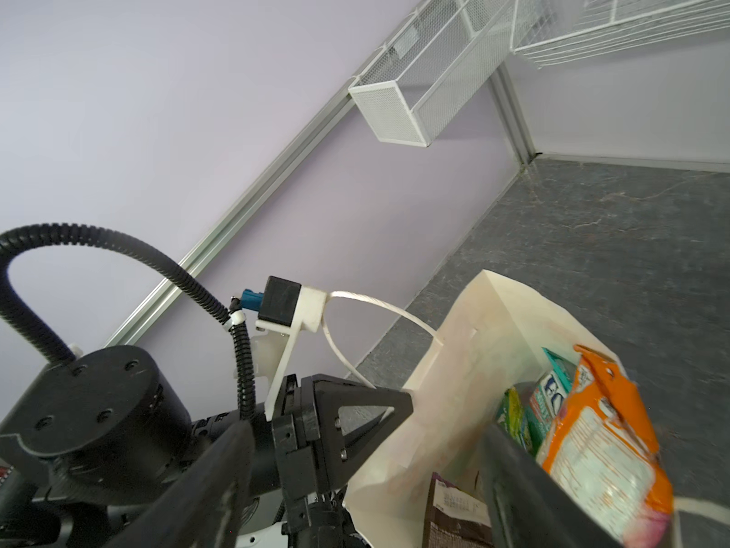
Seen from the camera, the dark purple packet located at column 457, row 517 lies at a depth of 26.5 cm.
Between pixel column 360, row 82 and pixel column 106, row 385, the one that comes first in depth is pixel column 106, row 385.
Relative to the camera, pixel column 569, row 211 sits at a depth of 57.1 cm.
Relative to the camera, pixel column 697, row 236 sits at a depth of 42.4 cm.
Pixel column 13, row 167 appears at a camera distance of 38.5 cm.
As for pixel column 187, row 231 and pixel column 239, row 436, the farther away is pixel column 187, row 231.
